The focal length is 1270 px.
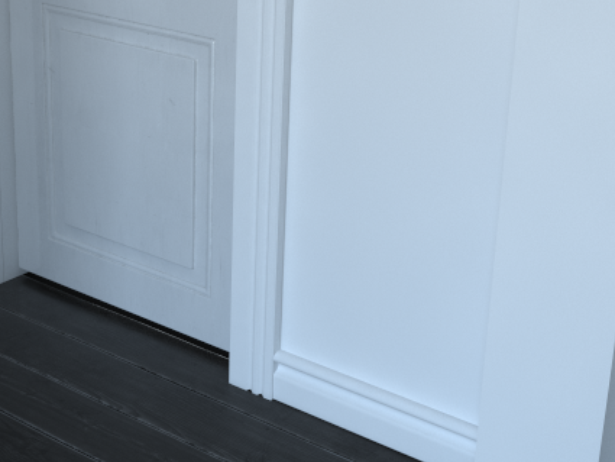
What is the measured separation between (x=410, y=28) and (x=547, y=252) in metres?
0.53

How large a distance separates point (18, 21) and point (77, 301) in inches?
29.2

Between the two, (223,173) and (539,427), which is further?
(223,173)

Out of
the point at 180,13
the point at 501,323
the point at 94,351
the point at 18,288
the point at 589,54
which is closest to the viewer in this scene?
the point at 589,54

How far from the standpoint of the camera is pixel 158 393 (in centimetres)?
288

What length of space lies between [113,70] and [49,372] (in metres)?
0.73

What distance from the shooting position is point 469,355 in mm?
2561

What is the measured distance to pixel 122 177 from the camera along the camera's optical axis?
3071mm

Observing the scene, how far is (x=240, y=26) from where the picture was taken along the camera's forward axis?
8.58 ft

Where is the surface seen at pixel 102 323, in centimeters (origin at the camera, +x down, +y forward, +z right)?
(23, 318, -52)

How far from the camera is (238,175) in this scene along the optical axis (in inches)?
108

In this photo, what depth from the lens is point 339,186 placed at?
2.63m

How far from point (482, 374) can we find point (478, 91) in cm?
57

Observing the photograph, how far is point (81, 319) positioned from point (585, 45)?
1.63 meters

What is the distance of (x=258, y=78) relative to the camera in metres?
2.64

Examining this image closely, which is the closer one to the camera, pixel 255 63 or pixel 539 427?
pixel 539 427

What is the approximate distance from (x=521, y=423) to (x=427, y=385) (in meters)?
0.38

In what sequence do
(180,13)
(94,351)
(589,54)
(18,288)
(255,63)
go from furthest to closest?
(18,288)
(94,351)
(180,13)
(255,63)
(589,54)

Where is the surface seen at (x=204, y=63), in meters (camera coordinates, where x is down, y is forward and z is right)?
(-0.37, 2.82, -0.23)

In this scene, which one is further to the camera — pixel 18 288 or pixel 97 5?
pixel 18 288

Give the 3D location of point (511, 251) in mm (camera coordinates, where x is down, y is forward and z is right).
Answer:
(32, 2200, 341)

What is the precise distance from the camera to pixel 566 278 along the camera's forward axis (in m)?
2.15

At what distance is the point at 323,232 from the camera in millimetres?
2686
